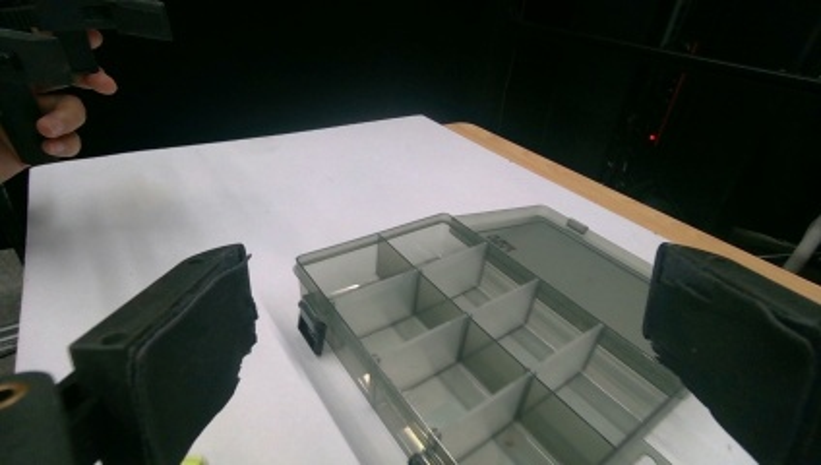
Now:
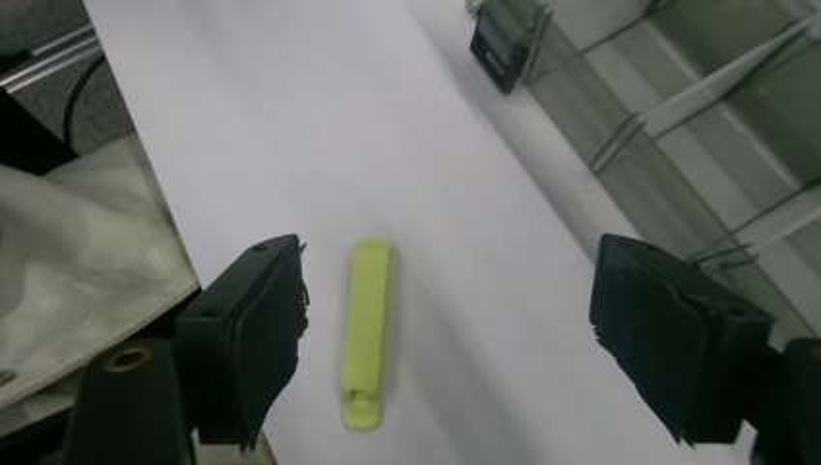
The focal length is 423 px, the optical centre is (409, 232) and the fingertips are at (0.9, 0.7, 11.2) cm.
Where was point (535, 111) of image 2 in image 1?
[338, 368]
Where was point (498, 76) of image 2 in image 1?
[313, 343]
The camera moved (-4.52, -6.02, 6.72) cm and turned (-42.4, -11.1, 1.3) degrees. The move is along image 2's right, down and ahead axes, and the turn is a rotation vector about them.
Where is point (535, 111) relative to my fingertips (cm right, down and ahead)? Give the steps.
In image 1: (338, 368)
Lens distortion: small
With the camera's turn undone = (338, 368) rotated by (42.4, 11.1, -1.3) degrees = (423, 38)
Disparity in x = 423 - 535 = -112 px
Pixels from centre = 423 - 409 = 14 px
Depth = (focal length · move right - pixels from centre · move ahead) / disparity = (423 · (-4.52) - 14 · 6.72) / (-112) = (-1911.96 - 94.08) / (-112) = -2006.04 / (-112) = 17.9 cm
Right of the camera = (x - centre x) · depth / focal length = (535 - 409) · 17.9 / 423 = 5.3 cm
Down from the camera = (y - centre y) · depth / focal length = (111 - 232) · 17.9 / 423 = -5.1 cm
From the fingertips = (right, down, depth) - fingertips = (5.3, -5.1, 17.9) - (0.9, 0.7, 11.2) = (4.4, -5.8, 6.7) cm
If I closed now, would that point be between the fingertips? no
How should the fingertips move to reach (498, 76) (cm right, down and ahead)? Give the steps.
In image 1: (313, 343)
Lens distortion: small
With the camera's turn undone = (313, 343) rotated by (42.4, 11.1, -1.3) degrees = (394, 12)
Disparity in x = 394 - 498 = -104 px
Pixels from centre = 394 - 409 = -15 px
Depth = (focal length · move right - pixels from centre · move ahead) / disparity = (423 · (-4.52) - (-15) · 6.72) / (-104) = (-1911.96 - (-100.8)) / (-104) = -1811.16 / (-104) = 17.4 cm
Right of the camera = (x - centre x) · depth / focal length = (498 - 409) · 17.4 / 423 = 3.7 cm
Down from the camera = (y - centre y) · depth / focal length = (76 - 232) · 17.4 / 423 = -6.4 cm
From the fingertips = (right, down, depth) - fingertips = (3.7, -6.4, 17.4) - (0.9, 0.7, 11.2) = (2.8, -7.1, 6.2) cm
If I closed now, would that point be between the fingertips? no
